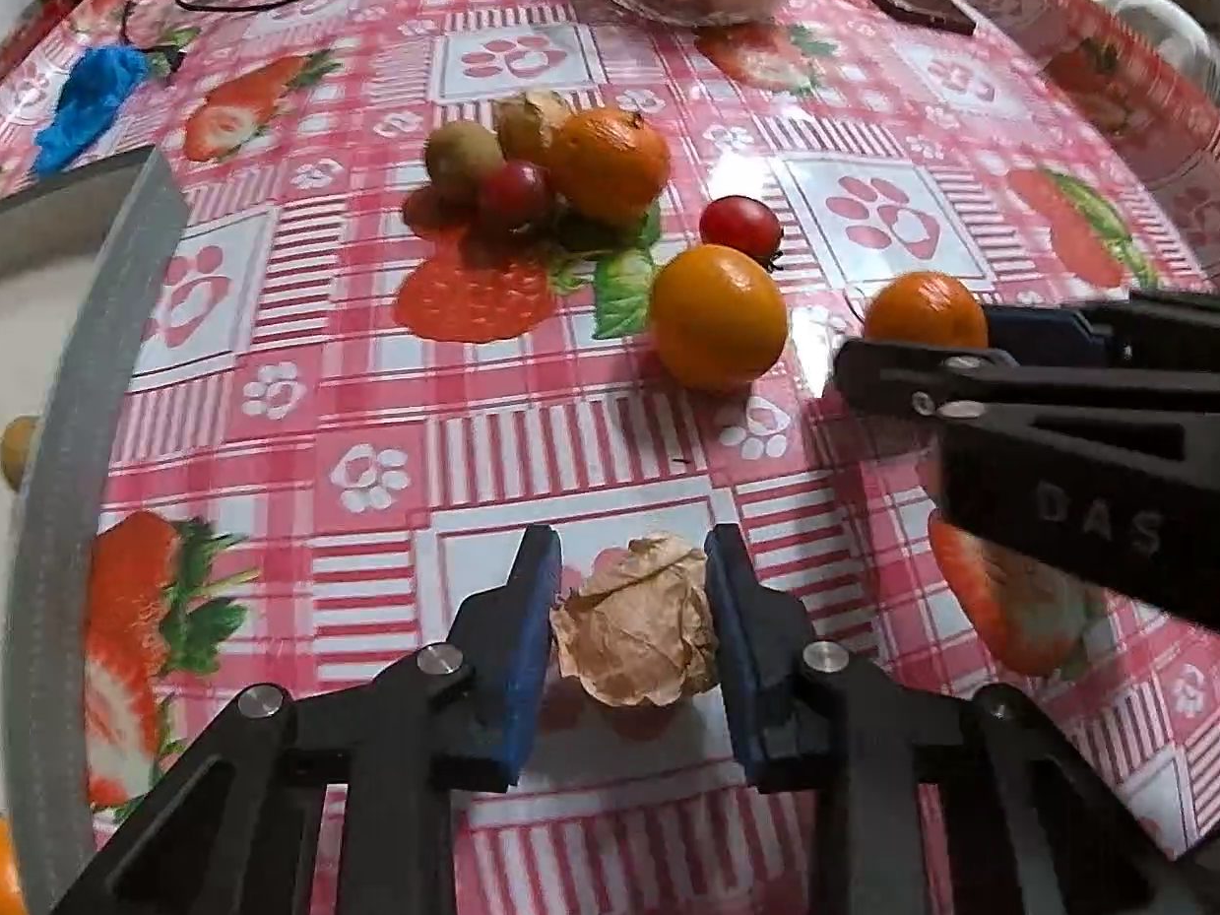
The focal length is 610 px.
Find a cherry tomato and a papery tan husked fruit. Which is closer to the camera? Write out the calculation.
Cherry tomato: pixel (739, 226), depth ≈ 16.7 cm
Papery tan husked fruit: pixel (644, 641), depth ≈ 9.5 cm
Compare the depths: 9.5 < 16.7
Closer: papery tan husked fruit
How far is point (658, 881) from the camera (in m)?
0.095
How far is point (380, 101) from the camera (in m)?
0.219
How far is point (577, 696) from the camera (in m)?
0.117
